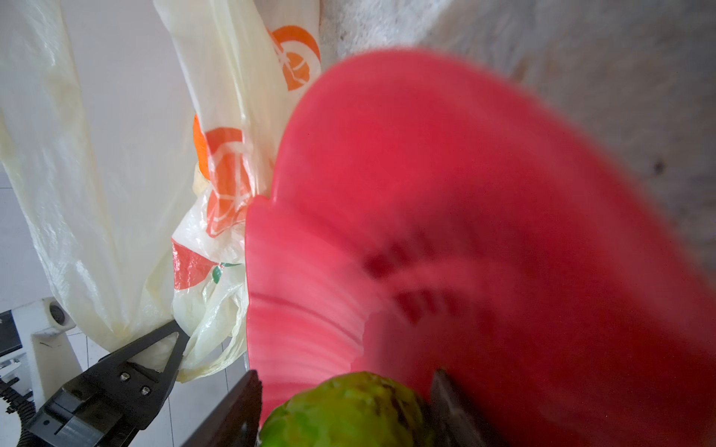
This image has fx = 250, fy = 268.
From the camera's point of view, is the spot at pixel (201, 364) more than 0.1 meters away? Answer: Yes.
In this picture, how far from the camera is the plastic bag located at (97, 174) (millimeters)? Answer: Around 209 millimeters.
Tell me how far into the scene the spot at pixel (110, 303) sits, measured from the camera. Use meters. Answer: Around 0.232 meters.
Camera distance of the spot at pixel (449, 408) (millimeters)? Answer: Around 78 millimeters.
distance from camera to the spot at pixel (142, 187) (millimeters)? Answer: Around 258 millimeters.
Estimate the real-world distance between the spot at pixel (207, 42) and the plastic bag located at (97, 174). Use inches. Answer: Around 8.0 inches.
